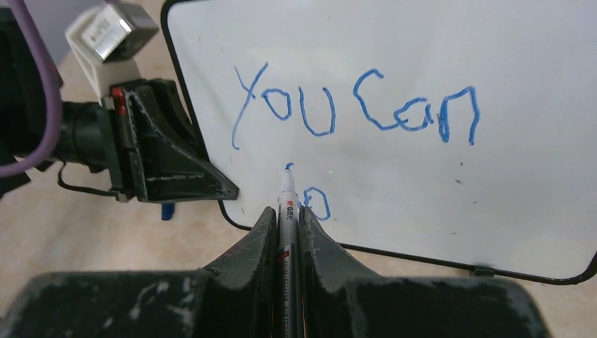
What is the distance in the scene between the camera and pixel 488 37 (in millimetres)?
153

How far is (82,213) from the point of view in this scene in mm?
407

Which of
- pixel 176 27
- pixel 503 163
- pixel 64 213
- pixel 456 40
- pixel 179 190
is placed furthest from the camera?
pixel 64 213

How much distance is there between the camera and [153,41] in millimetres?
511

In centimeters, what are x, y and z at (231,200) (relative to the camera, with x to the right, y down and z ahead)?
(-6.5, 2.8, 29.3)

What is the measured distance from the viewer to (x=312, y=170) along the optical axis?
0.238m

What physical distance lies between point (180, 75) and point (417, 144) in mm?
181

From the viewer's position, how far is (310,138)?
8.76 inches

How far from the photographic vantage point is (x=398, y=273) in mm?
272

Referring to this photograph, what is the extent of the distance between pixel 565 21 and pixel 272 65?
15.4cm

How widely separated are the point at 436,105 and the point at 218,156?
0.580 ft

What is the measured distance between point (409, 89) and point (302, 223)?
113 millimetres

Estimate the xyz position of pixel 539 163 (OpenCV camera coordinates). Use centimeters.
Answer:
(14.0, -0.5, 17.6)

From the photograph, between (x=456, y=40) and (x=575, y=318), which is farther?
(x=575, y=318)

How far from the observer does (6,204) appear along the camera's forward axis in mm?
458

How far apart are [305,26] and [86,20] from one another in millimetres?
160

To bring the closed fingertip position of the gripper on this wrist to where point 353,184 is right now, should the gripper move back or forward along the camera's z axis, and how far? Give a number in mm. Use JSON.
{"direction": "forward", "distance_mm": 82}

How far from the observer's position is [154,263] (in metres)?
0.346

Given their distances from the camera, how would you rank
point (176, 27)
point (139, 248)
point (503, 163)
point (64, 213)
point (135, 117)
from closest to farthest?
point (503, 163), point (176, 27), point (135, 117), point (139, 248), point (64, 213)

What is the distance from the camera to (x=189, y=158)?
0.261 meters

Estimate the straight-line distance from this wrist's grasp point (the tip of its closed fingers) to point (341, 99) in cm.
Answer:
8.9

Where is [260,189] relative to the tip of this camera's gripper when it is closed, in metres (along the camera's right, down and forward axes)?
(-0.030, -0.004, 0.122)

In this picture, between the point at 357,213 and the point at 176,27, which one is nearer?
the point at 176,27

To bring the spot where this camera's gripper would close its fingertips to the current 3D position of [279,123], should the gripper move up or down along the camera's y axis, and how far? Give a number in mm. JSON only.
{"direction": "up", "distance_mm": 56}

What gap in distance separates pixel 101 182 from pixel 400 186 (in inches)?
15.77

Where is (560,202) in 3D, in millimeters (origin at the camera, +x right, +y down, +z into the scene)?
(159, 19, 183)

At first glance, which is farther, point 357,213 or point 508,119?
point 357,213
